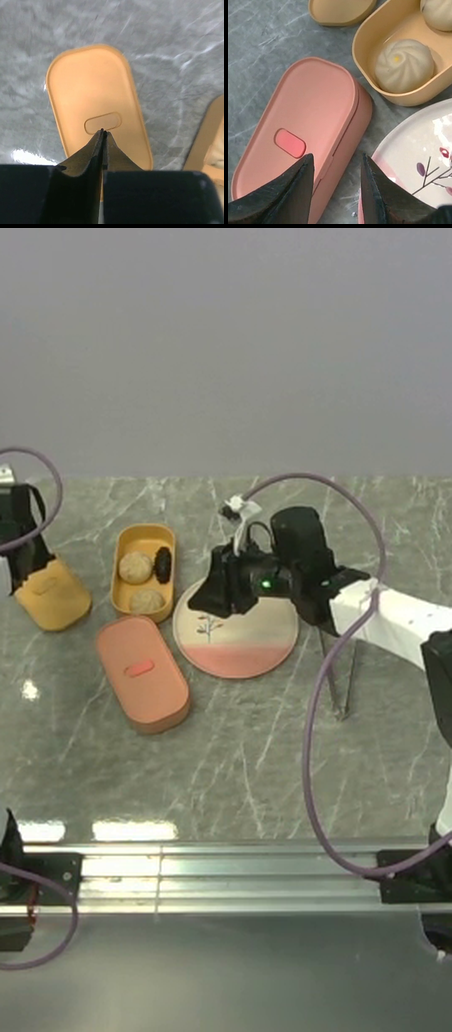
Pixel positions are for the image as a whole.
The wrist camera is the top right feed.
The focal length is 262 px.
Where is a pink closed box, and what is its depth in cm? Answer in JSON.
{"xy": [307, 136], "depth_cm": 26.5}
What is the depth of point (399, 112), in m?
0.276
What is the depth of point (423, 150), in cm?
24.9
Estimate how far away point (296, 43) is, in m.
0.374
